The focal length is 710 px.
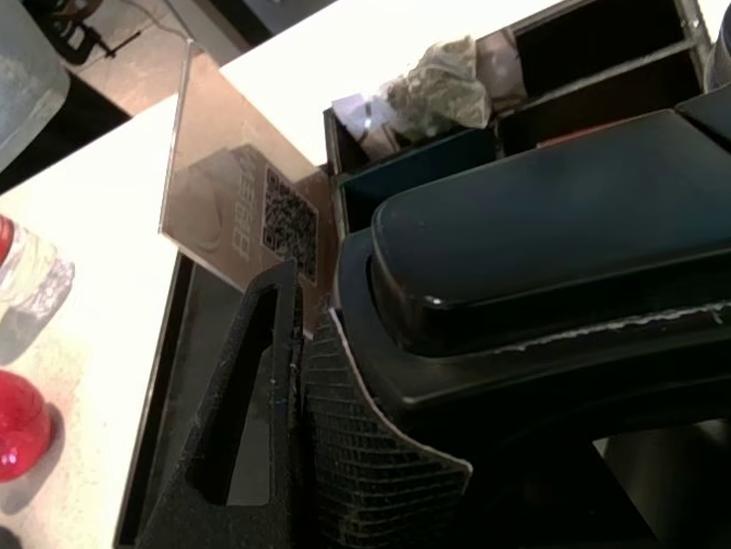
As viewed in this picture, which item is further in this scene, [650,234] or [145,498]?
[145,498]

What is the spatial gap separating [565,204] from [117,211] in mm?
572

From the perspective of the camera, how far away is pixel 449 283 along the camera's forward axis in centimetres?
7.2

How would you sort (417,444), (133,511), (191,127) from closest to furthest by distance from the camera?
(417,444) < (191,127) < (133,511)

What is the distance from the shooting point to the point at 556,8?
1.009ft

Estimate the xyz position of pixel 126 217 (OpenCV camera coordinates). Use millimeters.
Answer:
(-202, -48, 585)

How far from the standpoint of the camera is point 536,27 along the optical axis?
312 mm

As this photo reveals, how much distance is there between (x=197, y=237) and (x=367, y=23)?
0.301 meters

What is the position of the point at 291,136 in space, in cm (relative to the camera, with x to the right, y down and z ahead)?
(-5.3, -9.7, 50.3)

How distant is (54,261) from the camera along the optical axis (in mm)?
573

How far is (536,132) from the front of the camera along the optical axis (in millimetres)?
331

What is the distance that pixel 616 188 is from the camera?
0.079 metres

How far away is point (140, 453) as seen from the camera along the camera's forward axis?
0.428m

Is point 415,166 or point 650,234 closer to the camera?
point 650,234

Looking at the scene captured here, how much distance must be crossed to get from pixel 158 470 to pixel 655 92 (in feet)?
1.121

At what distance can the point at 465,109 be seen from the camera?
30.1 cm

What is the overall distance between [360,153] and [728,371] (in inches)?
12.05

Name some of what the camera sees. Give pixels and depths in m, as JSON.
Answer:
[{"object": "grey-green tea bag", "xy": [445, 87], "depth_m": 0.301}]
